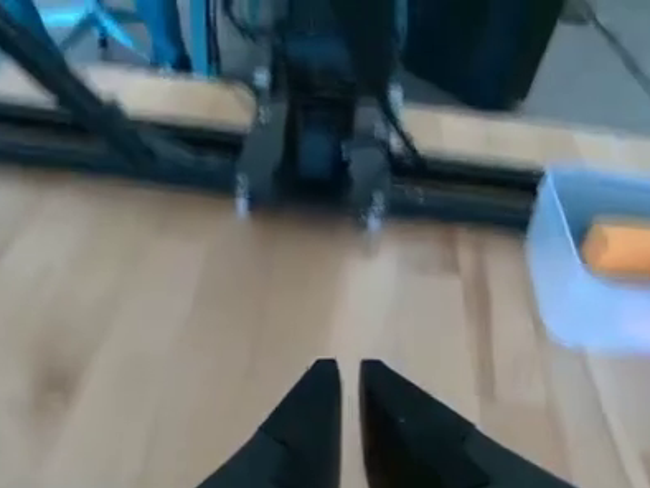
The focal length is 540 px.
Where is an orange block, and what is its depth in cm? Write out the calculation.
Pixel: (632, 248)
Opposite edges: (632, 277), (637, 219)
Apparent size = √((637 - 632)² + (277 - 219)²) = 58 px
Actual size ≈ 4.5 cm
Distance from the camera = focal length × actual size / apparent size = 540 × 4.5 / 58 = 41.9 cm
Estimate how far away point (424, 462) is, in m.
0.073
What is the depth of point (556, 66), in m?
2.719
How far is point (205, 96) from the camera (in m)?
0.543
